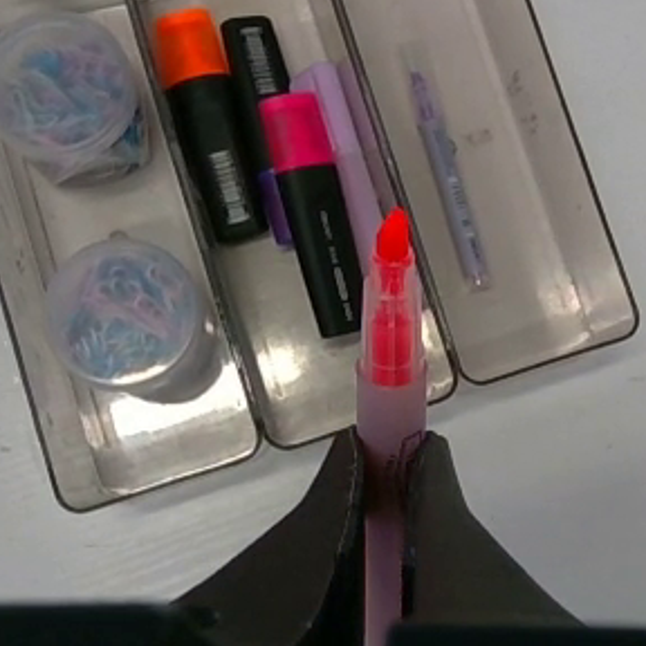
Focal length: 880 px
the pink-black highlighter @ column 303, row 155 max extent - 10 cm.
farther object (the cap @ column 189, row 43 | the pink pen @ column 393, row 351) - The cap.
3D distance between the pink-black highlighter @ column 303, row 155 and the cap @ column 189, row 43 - 8 cm.
